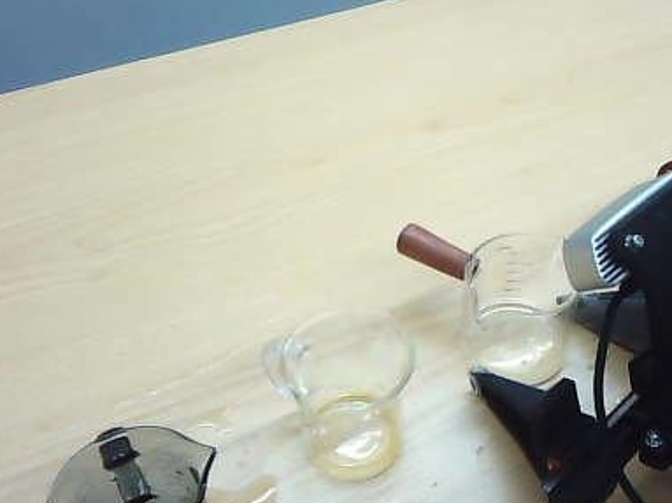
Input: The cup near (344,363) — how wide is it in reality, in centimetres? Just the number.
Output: 6.6
